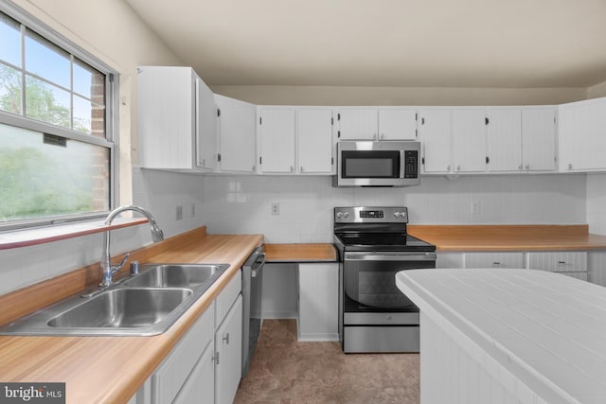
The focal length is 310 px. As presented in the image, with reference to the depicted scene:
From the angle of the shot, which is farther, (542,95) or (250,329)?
(542,95)

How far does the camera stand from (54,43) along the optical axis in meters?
1.44

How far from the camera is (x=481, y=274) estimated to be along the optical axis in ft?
4.33

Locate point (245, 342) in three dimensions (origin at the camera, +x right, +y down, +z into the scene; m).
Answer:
(-0.38, 0.94, 2.05)

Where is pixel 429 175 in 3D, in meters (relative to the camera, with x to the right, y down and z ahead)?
(1.31, -0.27, 3.19)

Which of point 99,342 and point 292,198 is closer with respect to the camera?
point 99,342

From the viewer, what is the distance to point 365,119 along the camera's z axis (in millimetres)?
2904

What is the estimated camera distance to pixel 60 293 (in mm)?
1256

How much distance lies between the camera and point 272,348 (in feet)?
8.60

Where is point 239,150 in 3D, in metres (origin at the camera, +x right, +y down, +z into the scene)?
(-0.57, -0.45, 2.73)

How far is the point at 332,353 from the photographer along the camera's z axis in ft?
8.33

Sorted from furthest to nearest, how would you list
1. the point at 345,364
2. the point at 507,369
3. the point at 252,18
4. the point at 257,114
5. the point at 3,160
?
the point at 257,114
the point at 345,364
the point at 252,18
the point at 3,160
the point at 507,369

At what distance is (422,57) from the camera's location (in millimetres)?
2549

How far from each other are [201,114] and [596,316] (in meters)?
2.20

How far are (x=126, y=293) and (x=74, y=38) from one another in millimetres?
1234

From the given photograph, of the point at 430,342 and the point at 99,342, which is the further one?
the point at 430,342

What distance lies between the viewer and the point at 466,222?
10.6ft

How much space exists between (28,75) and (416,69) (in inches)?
107

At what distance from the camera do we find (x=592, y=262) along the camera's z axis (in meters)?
2.64

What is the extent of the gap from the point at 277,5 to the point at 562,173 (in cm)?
313

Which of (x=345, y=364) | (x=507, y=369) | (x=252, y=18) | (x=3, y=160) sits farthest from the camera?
(x=345, y=364)

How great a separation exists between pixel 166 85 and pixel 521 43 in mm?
2586

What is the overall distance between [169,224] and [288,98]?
175 centimetres
